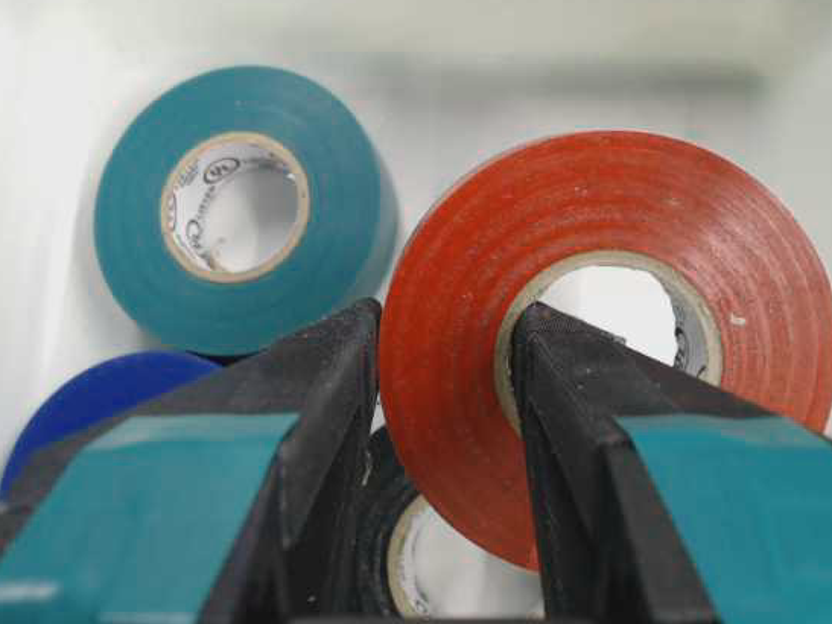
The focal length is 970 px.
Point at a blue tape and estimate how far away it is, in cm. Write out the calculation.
Pixel: (339, 261)
Edges: (104, 272), (370, 144)
Size in pixels = sqrt((370 - 104)^2 + (272 - 144)^2) = 295 px
Real size: about 6.6 cm
Distance = focal length * real size / size in pixels = 970 * 6.6 / 295 = 21.7 cm
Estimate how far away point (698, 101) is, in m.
0.234
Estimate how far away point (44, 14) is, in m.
0.230
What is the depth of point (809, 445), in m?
0.084
